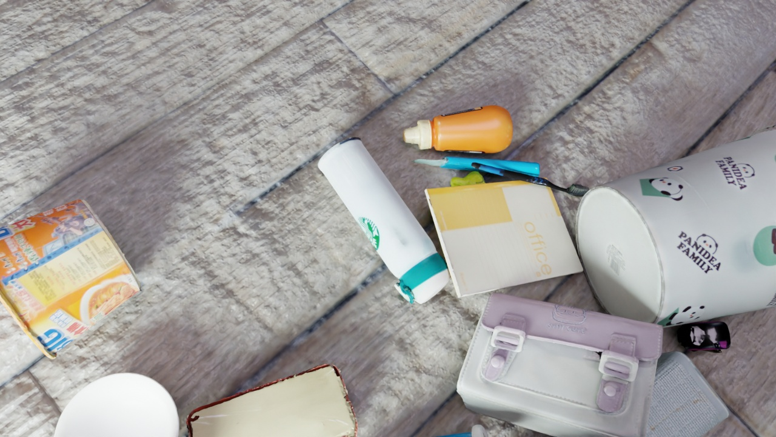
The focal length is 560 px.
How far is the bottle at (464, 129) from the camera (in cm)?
77.7
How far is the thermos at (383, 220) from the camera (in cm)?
70.9
